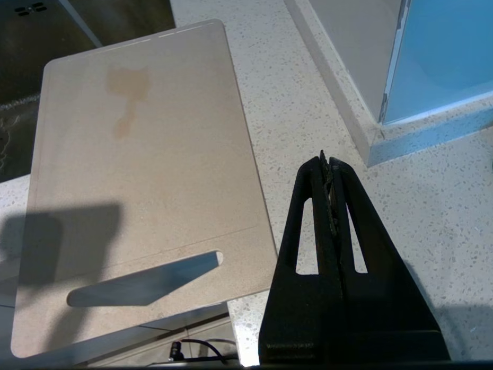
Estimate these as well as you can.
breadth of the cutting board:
0.257 m
